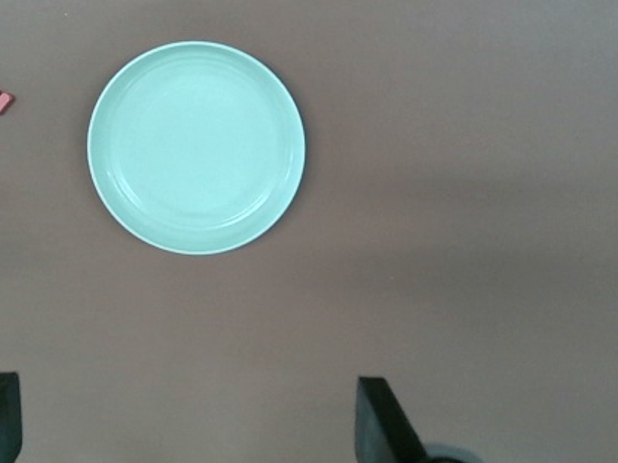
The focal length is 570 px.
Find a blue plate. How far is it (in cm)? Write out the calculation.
Location: (195, 145)
Opposite edges: (87, 147), (303, 147)
Size in pixels = 303 - 87 = 216 px
Real size ≈ 19.7 cm
Distance = focal length * real size / size in pixels = 570 * 19.7 / 216 = 52.0 cm
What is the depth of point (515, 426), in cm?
61.5
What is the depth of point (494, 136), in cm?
54.1
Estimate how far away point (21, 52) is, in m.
0.53
